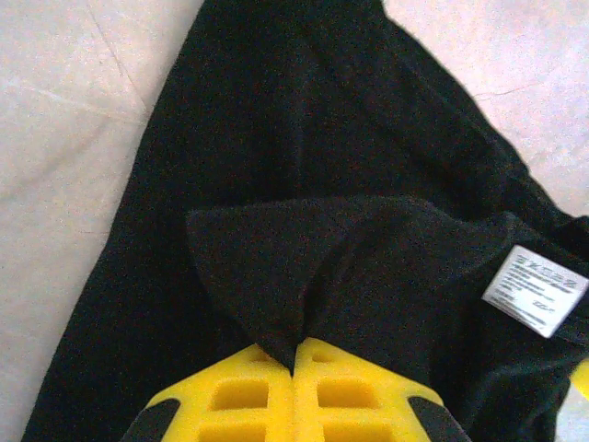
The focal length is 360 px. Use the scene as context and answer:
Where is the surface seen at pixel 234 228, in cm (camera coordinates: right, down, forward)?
(-1.4, 0.2, 9.2)

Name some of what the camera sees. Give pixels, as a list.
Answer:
- white care label (534, 290)

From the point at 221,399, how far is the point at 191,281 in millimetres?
37

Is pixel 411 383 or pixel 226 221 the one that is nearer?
pixel 411 383

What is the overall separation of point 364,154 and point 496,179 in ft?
0.207

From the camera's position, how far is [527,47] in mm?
167

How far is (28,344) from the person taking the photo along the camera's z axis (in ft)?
0.282

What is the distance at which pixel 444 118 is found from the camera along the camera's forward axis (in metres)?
0.138

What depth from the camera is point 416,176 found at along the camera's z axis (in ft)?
0.459

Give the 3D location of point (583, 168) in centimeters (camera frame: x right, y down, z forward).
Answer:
(18.2, -3.3, 22.1)

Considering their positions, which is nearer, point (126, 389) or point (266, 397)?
point (266, 397)

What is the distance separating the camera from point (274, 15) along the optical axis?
0.324ft

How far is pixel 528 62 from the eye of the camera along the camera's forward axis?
0.169m

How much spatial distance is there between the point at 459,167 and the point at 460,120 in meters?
0.018

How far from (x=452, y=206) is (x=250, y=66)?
0.332 ft

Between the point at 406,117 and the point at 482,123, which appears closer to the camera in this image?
the point at 406,117

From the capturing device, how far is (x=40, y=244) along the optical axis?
8.3 centimetres

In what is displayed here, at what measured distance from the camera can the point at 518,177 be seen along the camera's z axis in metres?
0.174
